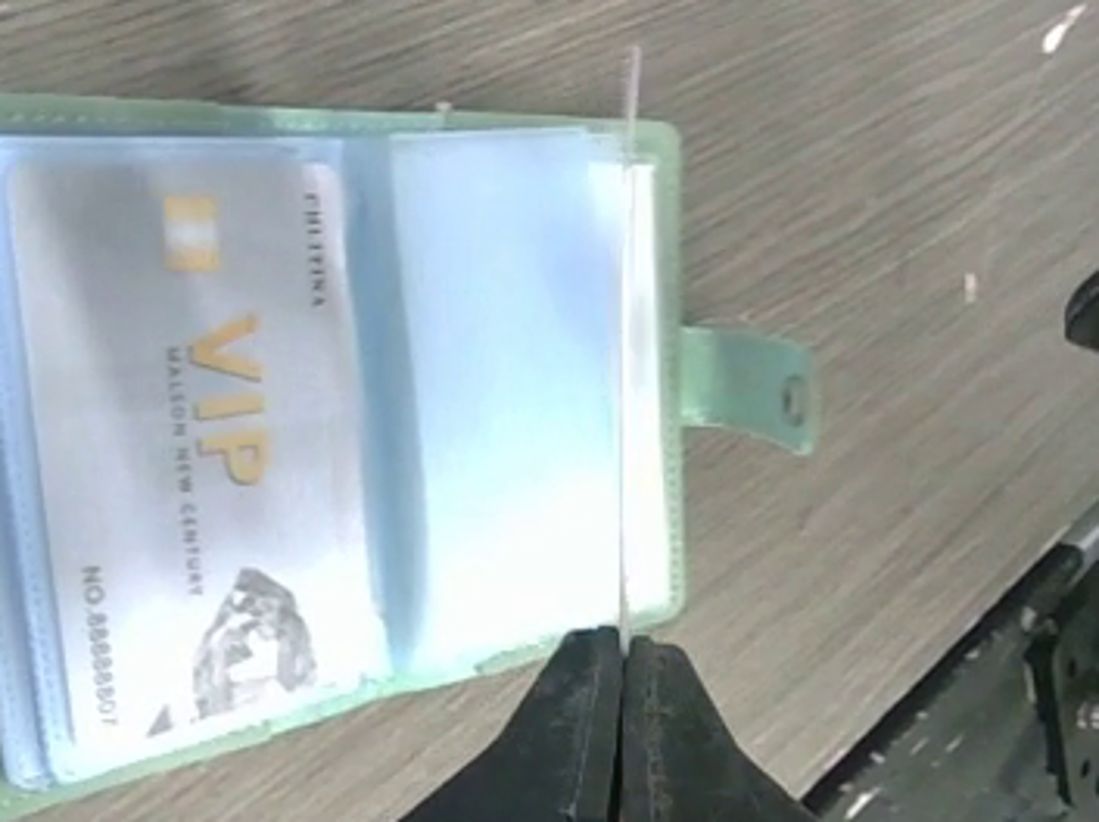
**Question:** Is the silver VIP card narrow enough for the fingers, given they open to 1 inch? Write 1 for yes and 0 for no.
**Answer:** 0

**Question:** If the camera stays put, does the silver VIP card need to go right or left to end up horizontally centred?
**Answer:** right

